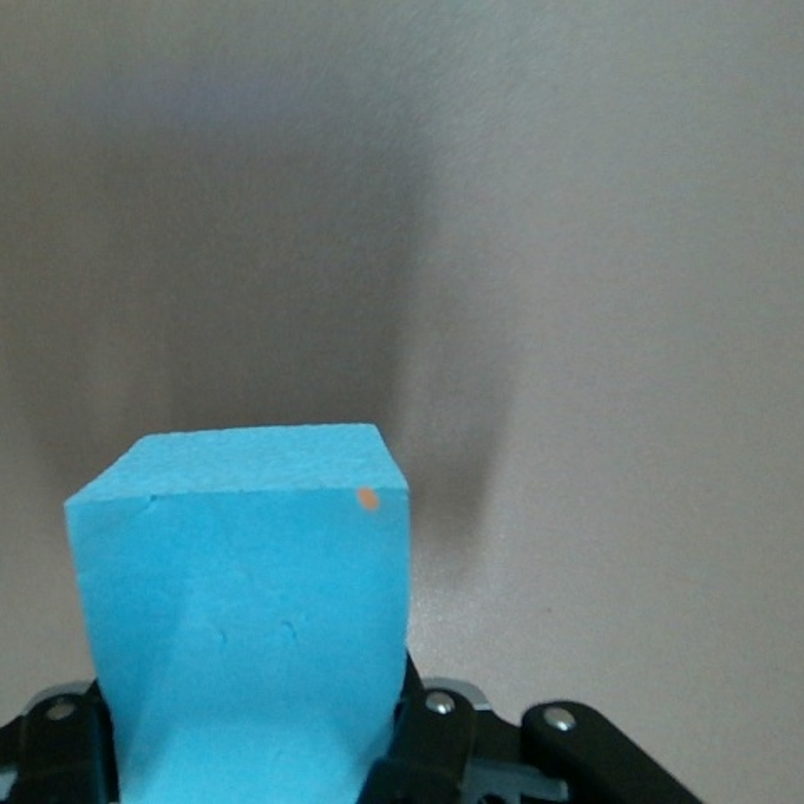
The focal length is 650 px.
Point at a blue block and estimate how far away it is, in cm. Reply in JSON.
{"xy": [242, 556], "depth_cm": 10.7}
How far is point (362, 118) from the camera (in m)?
0.17
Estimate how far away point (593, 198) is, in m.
0.17
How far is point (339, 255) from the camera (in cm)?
17.6
